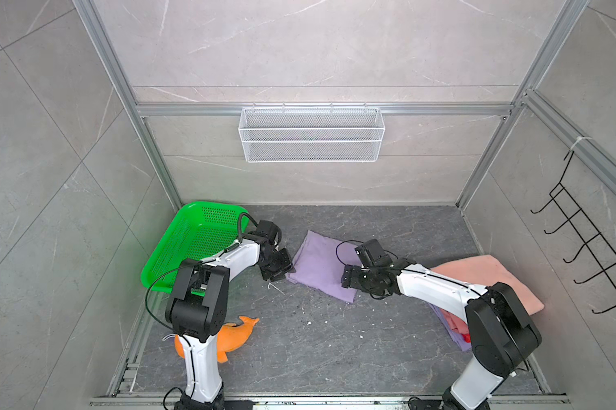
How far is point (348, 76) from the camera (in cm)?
87.4
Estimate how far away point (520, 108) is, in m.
0.917
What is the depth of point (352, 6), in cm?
73.1
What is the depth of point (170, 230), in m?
1.028
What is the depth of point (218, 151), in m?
1.063
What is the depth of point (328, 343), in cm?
87.4
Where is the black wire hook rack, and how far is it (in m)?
(613, 272), 0.650 m
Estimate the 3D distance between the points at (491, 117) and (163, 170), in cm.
115.5
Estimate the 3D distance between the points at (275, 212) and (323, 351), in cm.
57.9
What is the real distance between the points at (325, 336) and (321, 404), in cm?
17.7
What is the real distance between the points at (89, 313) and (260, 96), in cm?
76.9
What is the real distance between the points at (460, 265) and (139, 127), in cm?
111.6
